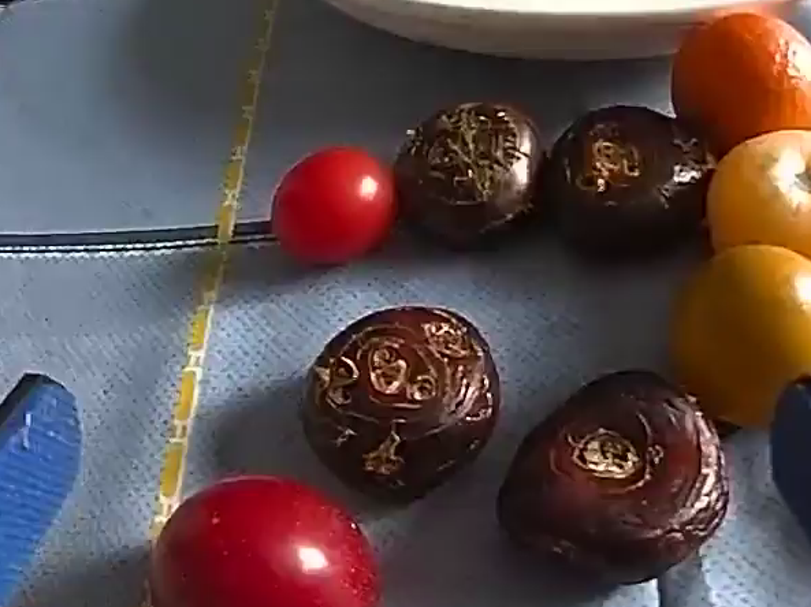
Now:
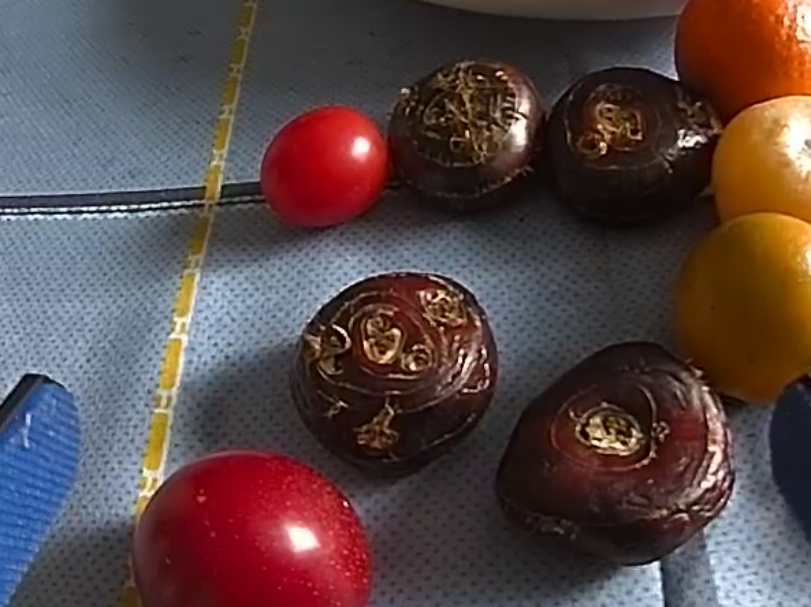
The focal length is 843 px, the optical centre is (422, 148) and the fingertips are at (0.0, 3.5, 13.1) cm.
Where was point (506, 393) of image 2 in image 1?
[508, 420]
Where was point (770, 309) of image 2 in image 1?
[763, 336]
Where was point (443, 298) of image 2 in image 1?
[447, 331]
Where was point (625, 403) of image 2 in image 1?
[622, 429]
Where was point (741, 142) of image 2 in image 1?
[735, 176]
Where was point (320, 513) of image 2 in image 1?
[329, 534]
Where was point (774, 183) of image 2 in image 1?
[767, 215]
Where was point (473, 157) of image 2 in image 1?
[476, 196]
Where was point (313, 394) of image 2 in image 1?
[322, 422]
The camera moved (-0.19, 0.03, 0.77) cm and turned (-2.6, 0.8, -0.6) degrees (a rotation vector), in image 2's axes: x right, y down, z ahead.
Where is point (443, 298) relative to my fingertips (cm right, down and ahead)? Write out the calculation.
In image 1: (447, 331)
Lens distortion: small
Corrected for the turn = (447, 331) rotated by (2.6, -0.8, 0.6) degrees = (433, 291)
Disparity in x = 433 - 443 = -10 px
Pixels from centre = 433 - 422 = 11 px
Depth = (focal length * move right - pixels from centre * move ahead) / disparity = (843 * (-0.19) - 11 * 0.77) / (-10) = (-160.17 - 8.47) / (-10) = -168.64 / (-10) = 16.9 cm
Right of the camera = (x - centre x) * depth / focal length = (443 - 422) * 16.9 / 843 = 0.4 cm
Down from the camera = (y - centre y) * depth / focal length = (298 - 148) * 16.9 / 843 = 3.0 cm
From the fingertips = (right, down, depth) - fingertips = (0.4, 3.0, 16.9) - (0.0, 3.5, 13.1) = (0.4, -0.5, 3.8) cm
Between the fingers? no
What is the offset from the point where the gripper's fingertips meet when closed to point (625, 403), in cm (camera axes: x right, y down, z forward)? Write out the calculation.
In image 1: (622, 429)
Lens distortion: significant, but it mostly cancels in the depth
Corrected for the turn = (622, 429) rotated by (2.6, -0.8, 0.6) degrees = (604, 388)
Disparity in x = 604 - 625 = -21 px
Pixels from centre = 604 - 422 = 182 px
Depth = (focal length * move right - pixels from centre * move ahead) / disparity = (843 * (-0.19) - 182 * 0.77) / (-21) = (-160.17 - 140.14) / (-21) = -300.31 / (-21) = 14.3 cm
Right of the camera ≈ 3.6 cm
Down from the camera ≈ 4.6 cm
From the fingertips = (right, down, depth) - fingertips = (3.6, 4.6, 14.3) - (0.0, 3.5, 13.1) = (3.6, 1.1, 1.2) cm
Between the fingers? maybe
